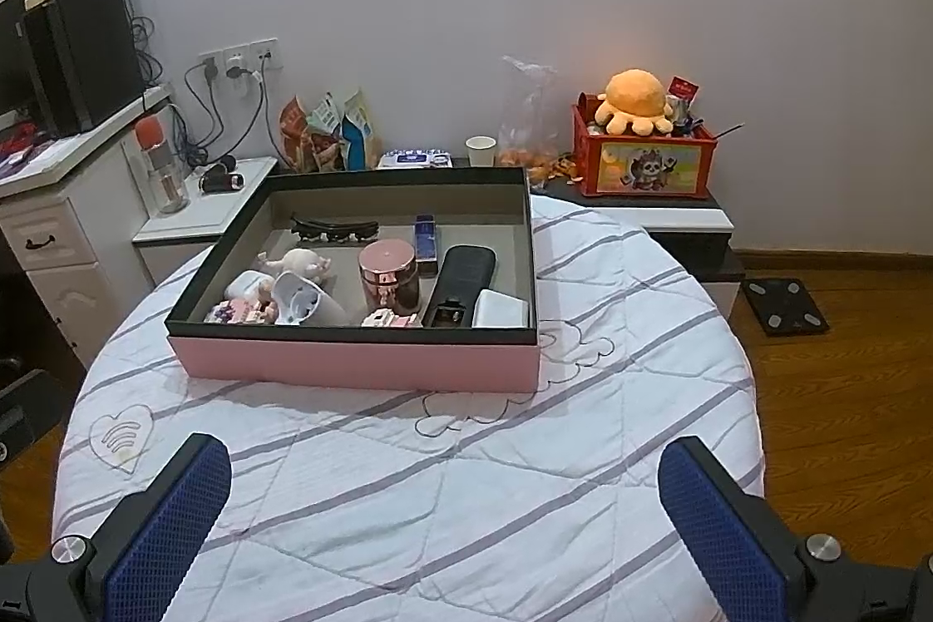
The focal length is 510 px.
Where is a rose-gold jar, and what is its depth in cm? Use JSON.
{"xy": [388, 268], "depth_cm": 36.6}
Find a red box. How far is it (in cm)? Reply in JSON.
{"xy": [656, 166], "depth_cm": 104.4}
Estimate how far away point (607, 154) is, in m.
1.042
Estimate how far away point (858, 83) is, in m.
1.006
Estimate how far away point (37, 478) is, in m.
1.026
